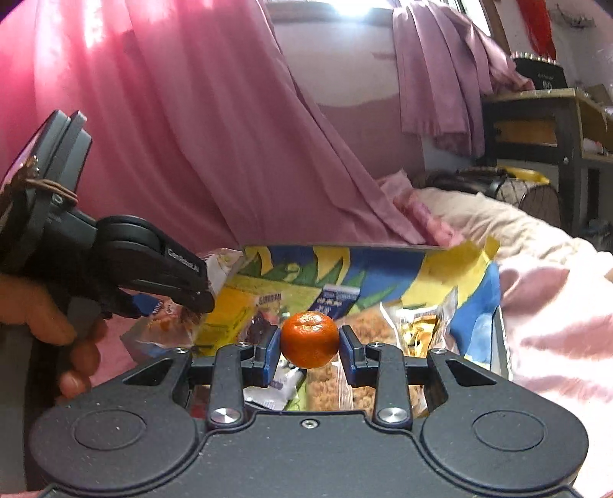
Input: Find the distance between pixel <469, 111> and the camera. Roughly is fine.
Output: 23 inches
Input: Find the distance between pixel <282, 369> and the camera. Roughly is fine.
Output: 9 inches
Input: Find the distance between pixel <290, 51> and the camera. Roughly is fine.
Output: 21 inches
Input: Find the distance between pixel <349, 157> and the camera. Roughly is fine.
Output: 20 inches
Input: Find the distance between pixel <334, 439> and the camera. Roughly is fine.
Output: 2 inches
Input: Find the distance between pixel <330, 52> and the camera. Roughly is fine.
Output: 22 inches
